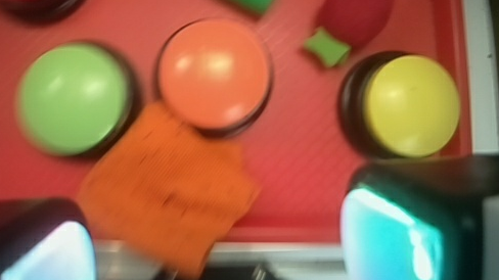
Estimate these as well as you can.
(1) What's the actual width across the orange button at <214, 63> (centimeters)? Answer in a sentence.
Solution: To grasp the orange button at <214, 63>, the gripper must open about 7.7 cm.
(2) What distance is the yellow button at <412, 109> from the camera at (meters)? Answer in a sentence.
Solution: In this image, the depth of the yellow button at <412, 109> is roughly 0.231 m.
